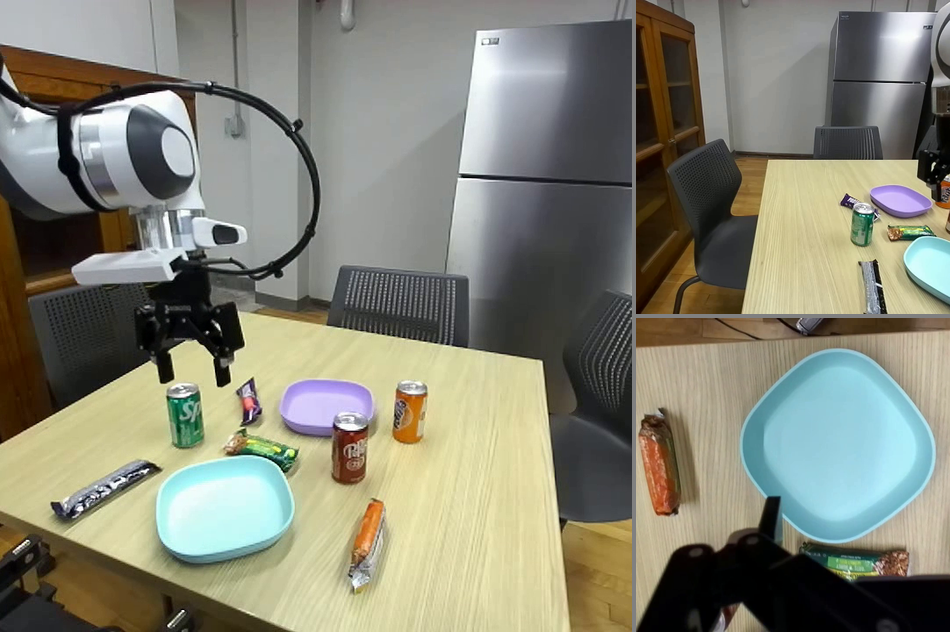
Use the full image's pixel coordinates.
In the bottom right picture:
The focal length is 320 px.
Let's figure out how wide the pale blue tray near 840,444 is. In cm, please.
18.7 cm
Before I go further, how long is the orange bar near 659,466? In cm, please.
12.0 cm
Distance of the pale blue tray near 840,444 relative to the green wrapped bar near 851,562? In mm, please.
138 mm
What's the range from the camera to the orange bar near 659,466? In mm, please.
366 mm
